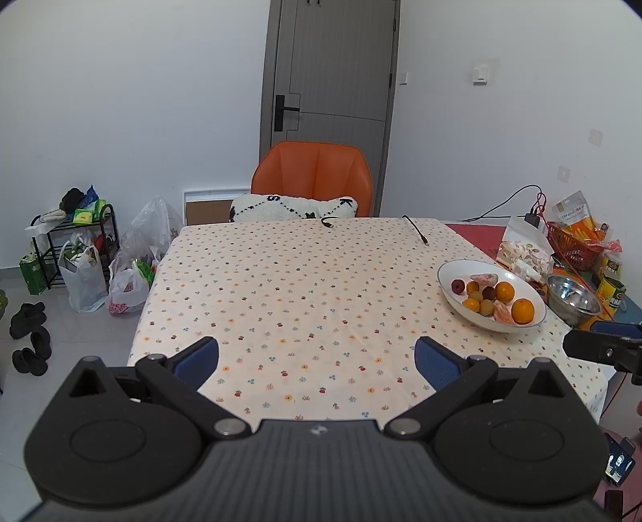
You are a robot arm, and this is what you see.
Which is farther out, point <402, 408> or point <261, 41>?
Point <261, 41>
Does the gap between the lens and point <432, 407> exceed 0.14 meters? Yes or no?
No
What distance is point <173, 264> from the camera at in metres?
About 0.51 meters
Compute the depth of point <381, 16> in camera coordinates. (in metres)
About 1.48 meters
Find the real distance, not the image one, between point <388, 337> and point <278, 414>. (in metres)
About 0.18 meters
